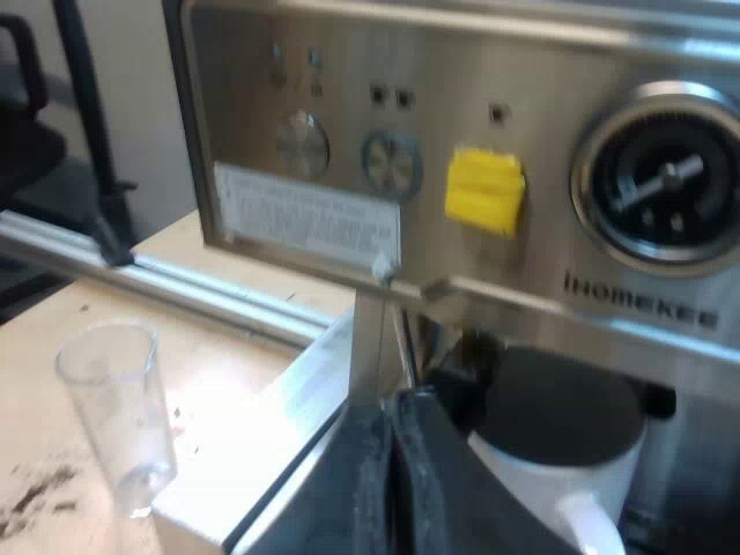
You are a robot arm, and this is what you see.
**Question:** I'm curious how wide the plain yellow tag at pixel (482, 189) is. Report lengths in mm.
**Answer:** 21 mm, roughly.

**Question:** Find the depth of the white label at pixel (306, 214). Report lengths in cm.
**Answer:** Looks like 22.6 cm.

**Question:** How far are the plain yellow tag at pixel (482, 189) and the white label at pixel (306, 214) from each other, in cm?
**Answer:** ~6.2 cm

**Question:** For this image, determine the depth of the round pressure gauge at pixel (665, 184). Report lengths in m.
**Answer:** I'd say 0.175 m.

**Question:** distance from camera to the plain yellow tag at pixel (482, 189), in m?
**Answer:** 0.191 m.

